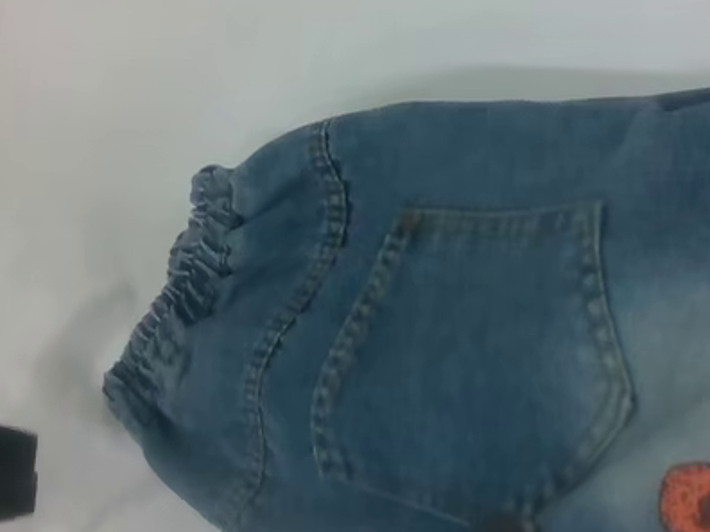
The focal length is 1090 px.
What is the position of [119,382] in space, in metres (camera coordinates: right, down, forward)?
(-0.101, 0.050, 0.476)

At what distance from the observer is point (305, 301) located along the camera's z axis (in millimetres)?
419

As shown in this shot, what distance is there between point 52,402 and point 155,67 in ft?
0.65

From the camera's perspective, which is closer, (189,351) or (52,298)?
(189,351)

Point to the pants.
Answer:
(596, 391)

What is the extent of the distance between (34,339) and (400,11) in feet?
1.04

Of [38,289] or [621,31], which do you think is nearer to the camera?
[621,31]

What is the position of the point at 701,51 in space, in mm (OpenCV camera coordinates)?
(117, -73, 366)

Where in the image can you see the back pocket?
(470, 364)

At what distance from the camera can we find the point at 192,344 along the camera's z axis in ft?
1.47

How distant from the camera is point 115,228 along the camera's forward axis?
618 mm

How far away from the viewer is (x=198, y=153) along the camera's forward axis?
1.880 feet

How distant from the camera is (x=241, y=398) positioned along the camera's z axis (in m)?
0.42

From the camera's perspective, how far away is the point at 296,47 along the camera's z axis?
530 mm

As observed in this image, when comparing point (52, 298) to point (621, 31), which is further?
point (52, 298)

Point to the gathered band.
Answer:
(180, 301)

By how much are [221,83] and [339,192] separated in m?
0.17

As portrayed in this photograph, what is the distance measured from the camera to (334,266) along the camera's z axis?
0.42m

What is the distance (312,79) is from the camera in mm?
516

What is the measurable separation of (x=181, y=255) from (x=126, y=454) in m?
0.15
